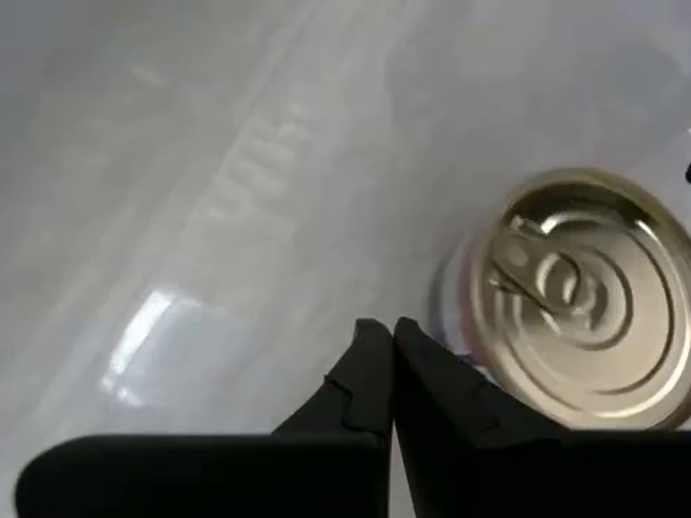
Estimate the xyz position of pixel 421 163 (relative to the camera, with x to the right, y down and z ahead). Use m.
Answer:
(0.031, -0.039, 0.190)

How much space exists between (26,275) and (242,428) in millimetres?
86

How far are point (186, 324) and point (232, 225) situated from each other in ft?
0.126

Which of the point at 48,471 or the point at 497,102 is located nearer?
the point at 48,471

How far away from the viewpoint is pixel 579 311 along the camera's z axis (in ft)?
0.463

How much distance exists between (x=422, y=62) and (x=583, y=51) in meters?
0.085

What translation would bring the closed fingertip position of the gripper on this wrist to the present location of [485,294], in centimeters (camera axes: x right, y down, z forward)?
(3.2, -1.0, 2.9)

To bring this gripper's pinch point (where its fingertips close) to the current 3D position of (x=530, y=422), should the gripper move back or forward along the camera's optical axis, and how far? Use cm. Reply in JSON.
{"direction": "back", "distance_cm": 4.9}

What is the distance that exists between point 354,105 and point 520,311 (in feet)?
0.347

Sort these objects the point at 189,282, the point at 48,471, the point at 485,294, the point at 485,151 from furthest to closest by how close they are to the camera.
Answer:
1. the point at 485,151
2. the point at 189,282
3. the point at 485,294
4. the point at 48,471

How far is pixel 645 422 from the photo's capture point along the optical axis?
135 millimetres

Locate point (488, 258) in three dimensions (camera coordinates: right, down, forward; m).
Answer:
(0.043, 0.000, 0.141)

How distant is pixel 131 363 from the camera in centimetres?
14.9

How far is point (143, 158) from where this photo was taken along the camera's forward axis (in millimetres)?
167

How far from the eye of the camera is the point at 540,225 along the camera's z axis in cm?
14.8

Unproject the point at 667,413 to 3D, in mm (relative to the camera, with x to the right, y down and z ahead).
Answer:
(96, 46, 137)

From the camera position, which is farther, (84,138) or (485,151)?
(485,151)

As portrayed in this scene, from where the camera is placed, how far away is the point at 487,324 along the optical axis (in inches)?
5.34

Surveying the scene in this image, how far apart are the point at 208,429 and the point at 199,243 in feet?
0.205

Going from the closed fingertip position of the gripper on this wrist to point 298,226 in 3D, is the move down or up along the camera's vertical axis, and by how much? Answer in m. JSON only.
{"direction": "up", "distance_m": 0.032}

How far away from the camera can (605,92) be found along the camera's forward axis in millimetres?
220

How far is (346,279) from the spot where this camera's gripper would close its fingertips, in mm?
64

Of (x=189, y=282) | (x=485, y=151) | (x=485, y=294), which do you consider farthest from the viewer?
(x=485, y=151)

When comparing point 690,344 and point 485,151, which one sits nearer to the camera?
point 690,344

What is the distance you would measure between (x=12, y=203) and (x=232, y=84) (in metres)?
0.088

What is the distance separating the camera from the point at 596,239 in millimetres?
149

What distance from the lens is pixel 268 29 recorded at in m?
0.192
